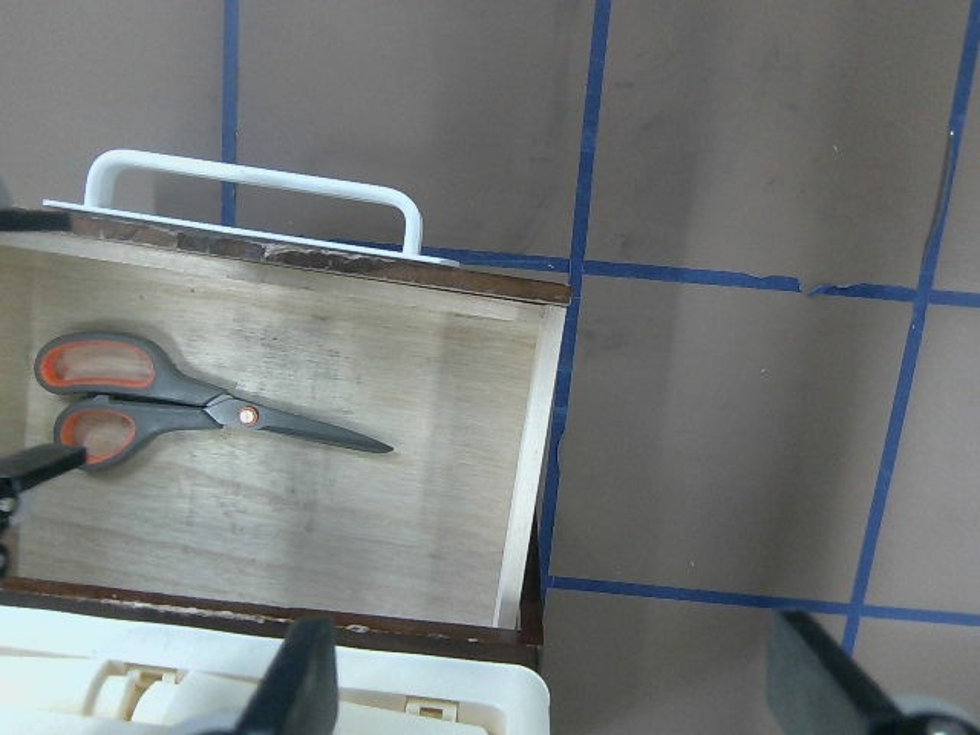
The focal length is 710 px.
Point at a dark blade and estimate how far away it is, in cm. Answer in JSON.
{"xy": [233, 412], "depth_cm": 37.9}
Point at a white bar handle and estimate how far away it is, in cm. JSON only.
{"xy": [111, 164], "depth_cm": 34.4}
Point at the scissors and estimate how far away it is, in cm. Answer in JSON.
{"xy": [144, 398], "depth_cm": 37.6}
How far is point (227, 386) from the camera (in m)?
0.389
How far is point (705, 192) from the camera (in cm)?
47.6
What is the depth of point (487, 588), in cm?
39.7
